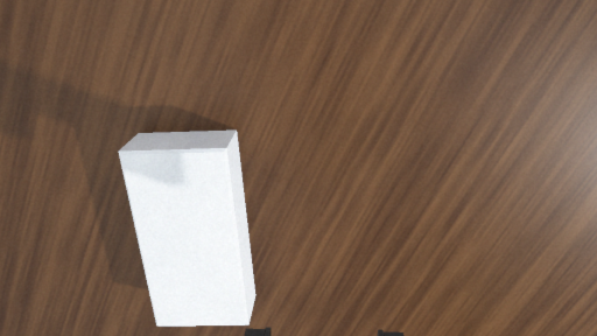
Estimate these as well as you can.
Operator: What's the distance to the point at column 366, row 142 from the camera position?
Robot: 21.3cm
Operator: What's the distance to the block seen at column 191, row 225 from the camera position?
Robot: 20.8cm
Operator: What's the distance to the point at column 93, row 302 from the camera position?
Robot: 26.0cm
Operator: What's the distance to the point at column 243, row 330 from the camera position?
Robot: 26.2cm
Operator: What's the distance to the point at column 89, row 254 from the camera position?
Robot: 24.8cm
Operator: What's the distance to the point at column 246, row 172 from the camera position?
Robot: 22.3cm
